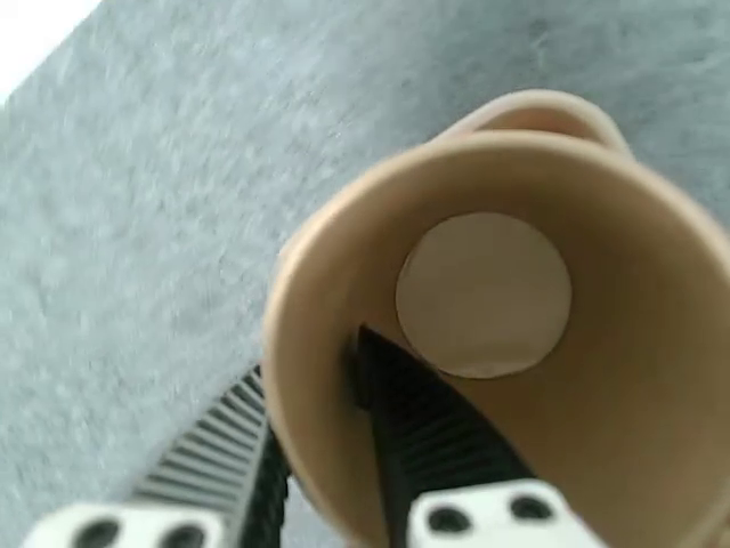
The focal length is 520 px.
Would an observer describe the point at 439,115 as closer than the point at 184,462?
No

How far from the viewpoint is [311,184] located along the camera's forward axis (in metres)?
0.22

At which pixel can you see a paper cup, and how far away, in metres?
(491,297), 0.183 metres

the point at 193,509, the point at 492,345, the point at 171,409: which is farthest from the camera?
the point at 171,409

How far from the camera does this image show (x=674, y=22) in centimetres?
18.3

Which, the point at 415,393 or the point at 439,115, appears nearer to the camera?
the point at 415,393

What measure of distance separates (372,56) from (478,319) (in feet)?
0.36

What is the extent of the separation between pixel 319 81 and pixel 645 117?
0.12 m

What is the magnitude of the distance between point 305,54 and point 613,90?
0.12m

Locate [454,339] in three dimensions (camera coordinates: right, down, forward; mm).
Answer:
(36, 25, 188)

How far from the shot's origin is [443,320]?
7.37 inches

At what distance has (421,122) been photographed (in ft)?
0.68

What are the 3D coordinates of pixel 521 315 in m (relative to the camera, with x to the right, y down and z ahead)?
(0.058, 0.016, 0.182)

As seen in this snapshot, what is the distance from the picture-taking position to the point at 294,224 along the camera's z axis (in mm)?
225

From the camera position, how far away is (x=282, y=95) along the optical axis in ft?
0.70

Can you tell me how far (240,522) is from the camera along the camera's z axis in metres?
0.08

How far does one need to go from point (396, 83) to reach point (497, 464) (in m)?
0.16

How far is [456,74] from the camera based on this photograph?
0.20 m
